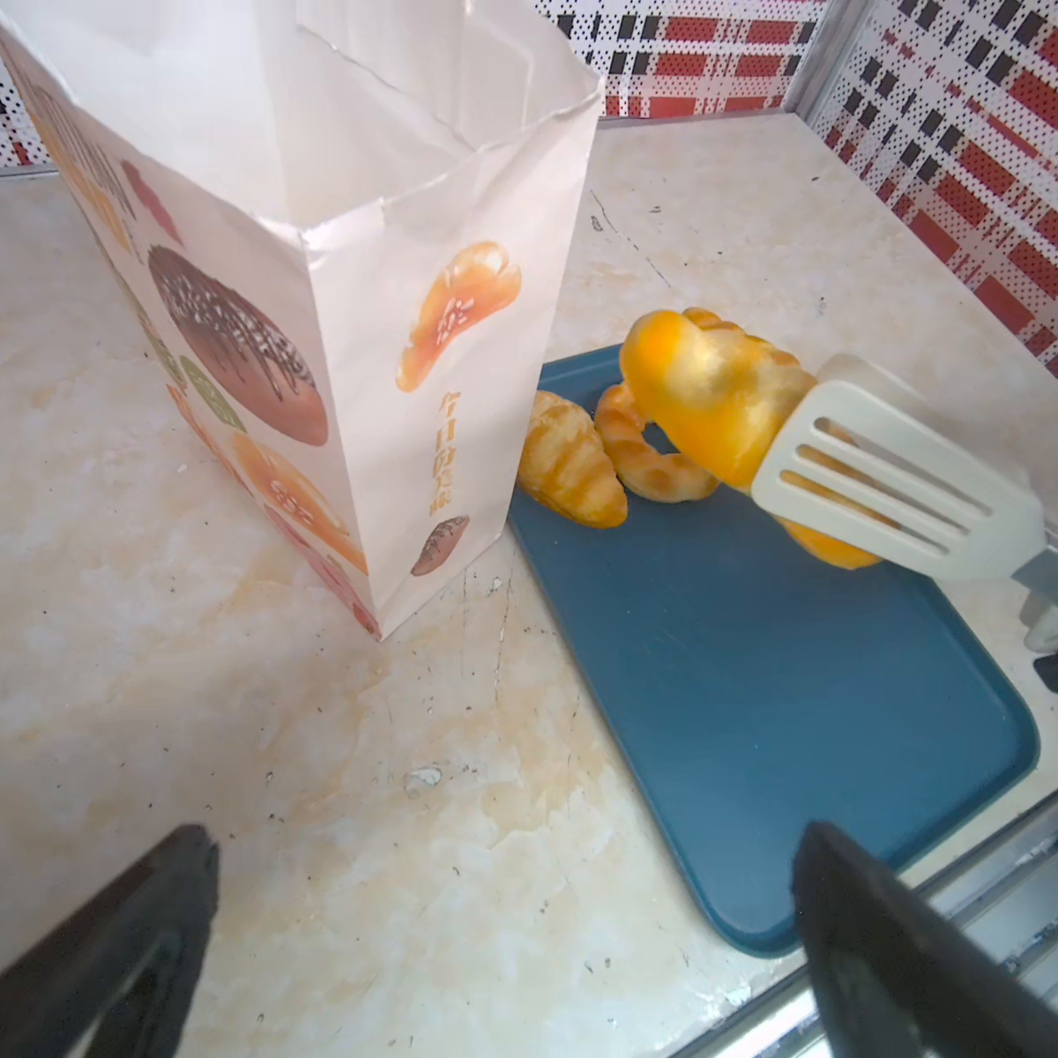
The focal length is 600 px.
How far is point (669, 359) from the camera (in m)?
0.215
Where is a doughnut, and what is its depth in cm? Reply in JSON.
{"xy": [240, 346], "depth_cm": 18.1}
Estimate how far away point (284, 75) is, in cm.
29.3
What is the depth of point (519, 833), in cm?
32.2
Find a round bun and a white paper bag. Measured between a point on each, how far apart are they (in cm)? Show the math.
Round bun: pixel (440, 545), depth ≈ 33.5 cm
White paper bag: pixel (323, 163), depth ≈ 31.4 cm
Difference across the image ≈ 19.9 cm
Depth difference = 33.5 - 31.4 = 2.1 cm
Straight-line distance = √(difference across the image² + depth difference²) = √(19.9² + 2.1²) = 20.0 cm
